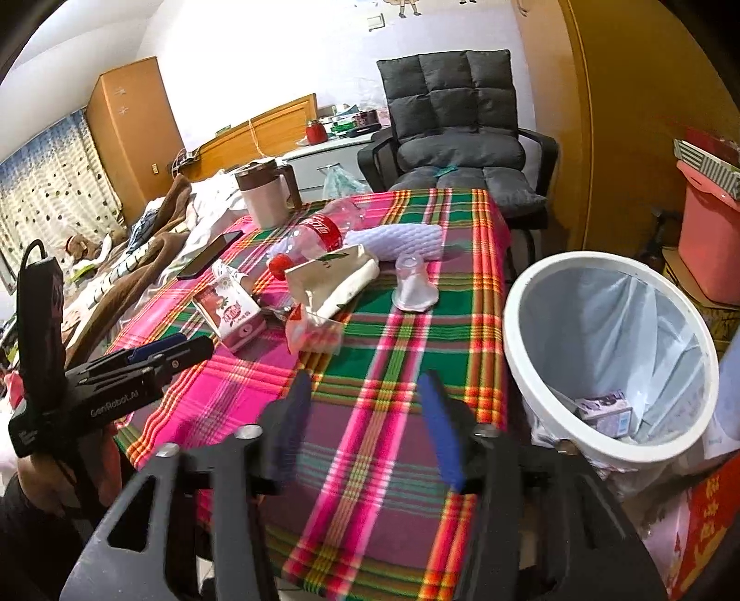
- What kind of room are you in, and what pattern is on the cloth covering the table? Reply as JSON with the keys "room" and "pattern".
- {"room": "bedroom", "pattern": "plaid"}
- Depth reading at the grey chair @ (x=458, y=139)?
- Approx. 73.6 centimeters.
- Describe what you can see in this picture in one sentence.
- A cluttered bedroom with a cloth-covered table holding a bottle, a jug, a carton and other items, with a padded chair behind it, a lined bin to the right, and gripper fingers in the foreground.
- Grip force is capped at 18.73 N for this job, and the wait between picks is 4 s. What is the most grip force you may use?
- 18.73 N
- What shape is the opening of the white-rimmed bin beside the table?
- Round
- How much distance lies between the grey chair @ (x=458, y=139) and the red-and-white carton @ (x=231, y=317), point to point?
- Approx. 83.0 centimeters.
